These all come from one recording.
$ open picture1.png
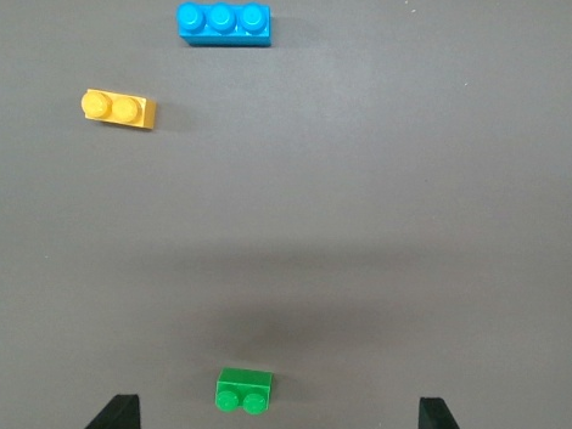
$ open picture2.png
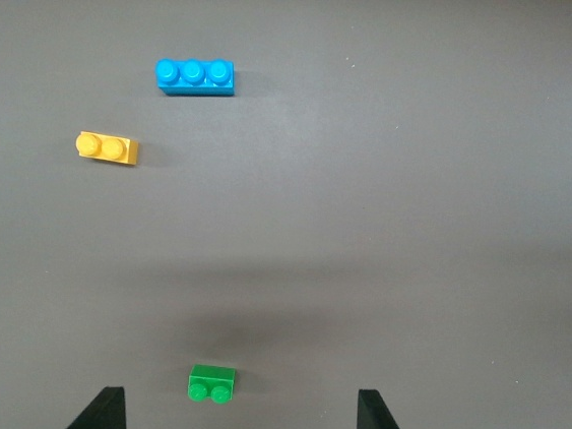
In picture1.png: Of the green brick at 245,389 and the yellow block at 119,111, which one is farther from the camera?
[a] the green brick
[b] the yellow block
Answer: a
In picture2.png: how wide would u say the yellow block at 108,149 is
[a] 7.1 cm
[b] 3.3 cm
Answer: b
